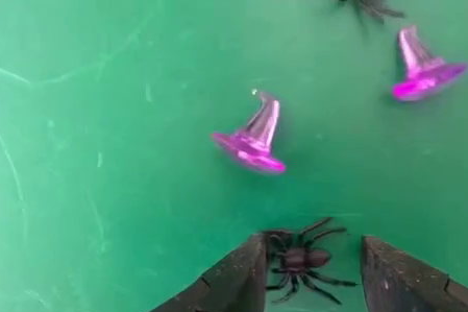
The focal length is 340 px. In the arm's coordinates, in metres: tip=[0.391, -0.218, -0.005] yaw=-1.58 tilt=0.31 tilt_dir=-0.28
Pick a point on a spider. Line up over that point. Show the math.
Spider: pixel (302, 257)
Spot straight below the gripper: (314, 249)
Error right in the picture ≈ -0.005 m
Error up in the picture ≈ -0.001 m
Picture right, in the arm's axes = (cos(yaw), sin(yaw)) = (cos(-1.58), sin(-1.58)) = (-0.009, -1.000)
Picture up, in the arm's axes = (-sin(yaw), cos(yaw)) = (1.000, -0.009)
Move = error right * picture right + error up * picture up = -0.005 * (-0.009, -1.000) + (-0.001) * (1.000, -0.009) = (-0.001, 0.005) m
Goal = tip + move = (0.391, -0.218) + (-0.001, 0.005) = (0.390, -0.213) m
Length of the move = sqrt((-0.001)^2 + 0.005^2) = 0.005 m
Lined up to begin with (within 0.02 m)? 0.005 < 0.02, so yes
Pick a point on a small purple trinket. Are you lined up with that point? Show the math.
Small purple trinket: pixel (432, 74)
Spot straight below the gripper: (314, 249)
Error right in the picture ≈ 0.034 m
Error up in the picture ≈ 0.054 m
Picture right, in the arm's axes = (cos(yaw), sin(yaw)) = (cos(-1.58), sin(-1.58)) = (-0.009, -1.000)
Picture up, in the arm's axes = (-sin(yaw), cos(yaw)) = (1.000, -0.009)
Move = error right * picture right + error up * picture up = 0.034 * (-0.009, -1.000) + 0.054 * (1.000, -0.009) = (0.054, -0.034) m
Goal = tip + move = (0.391, -0.218) + (0.054, -0.034) = (0.445, -0.252) m
Length of the move = sqrt(0.054^2 + (-0.034)^2) = 0.064 m
Lined up (within 0.02 m)? 0.064 >= 0.02, so no
